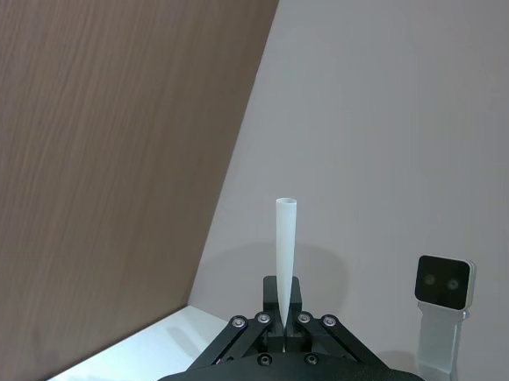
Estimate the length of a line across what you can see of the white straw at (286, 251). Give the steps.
True size: about 5.6 cm
Edges: (286, 198), (286, 321)
Size in the image = 321 - 198 = 123 px
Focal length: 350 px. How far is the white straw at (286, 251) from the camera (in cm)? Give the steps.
Distance from the camera = focal length * true size / size in the image = 350 * 5.6 / 123 = 15.9 cm
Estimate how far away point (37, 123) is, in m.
0.326
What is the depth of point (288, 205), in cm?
15.0
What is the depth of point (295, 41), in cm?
72.9
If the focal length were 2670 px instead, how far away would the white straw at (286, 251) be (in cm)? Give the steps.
Distance from the camera = focal length * true size / size in the image = 2670 * 5.6 / 123 = 121.6 cm
